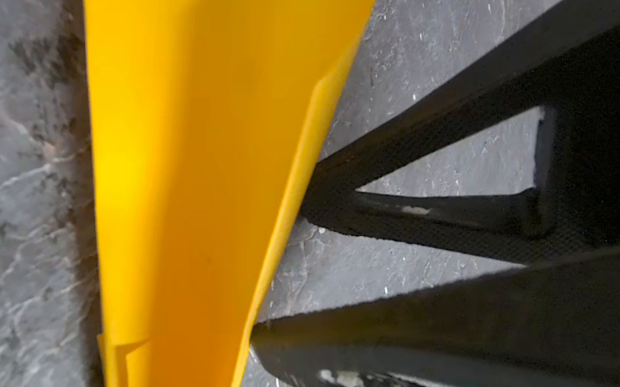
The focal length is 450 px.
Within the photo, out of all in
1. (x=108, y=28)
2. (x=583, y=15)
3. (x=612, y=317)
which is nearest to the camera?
(x=612, y=317)

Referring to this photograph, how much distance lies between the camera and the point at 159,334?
8.4cm

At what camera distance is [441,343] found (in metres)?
0.07

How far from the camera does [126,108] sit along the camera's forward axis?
84 mm

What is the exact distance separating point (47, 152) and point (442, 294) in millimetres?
69

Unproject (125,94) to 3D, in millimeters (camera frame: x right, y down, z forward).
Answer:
(-36, -18, 84)

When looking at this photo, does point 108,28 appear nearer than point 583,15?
Yes

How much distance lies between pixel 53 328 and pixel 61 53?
4.6 cm

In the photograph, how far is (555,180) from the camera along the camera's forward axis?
12.0 centimetres

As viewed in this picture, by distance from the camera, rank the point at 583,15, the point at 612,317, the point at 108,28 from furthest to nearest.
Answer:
the point at 583,15, the point at 108,28, the point at 612,317

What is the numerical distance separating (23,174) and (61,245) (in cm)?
1.3

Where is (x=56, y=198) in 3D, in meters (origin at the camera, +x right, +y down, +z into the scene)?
(-0.044, 0.000, 0.072)

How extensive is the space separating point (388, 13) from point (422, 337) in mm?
157

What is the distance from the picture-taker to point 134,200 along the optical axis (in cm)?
8.3

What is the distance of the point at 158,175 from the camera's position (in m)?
0.09

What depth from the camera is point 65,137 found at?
74 millimetres

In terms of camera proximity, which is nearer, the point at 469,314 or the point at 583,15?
the point at 469,314

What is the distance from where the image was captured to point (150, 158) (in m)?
0.09

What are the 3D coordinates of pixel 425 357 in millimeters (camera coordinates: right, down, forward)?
(17, 23, 71)

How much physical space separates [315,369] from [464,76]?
0.07 meters

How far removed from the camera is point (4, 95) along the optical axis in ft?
0.22
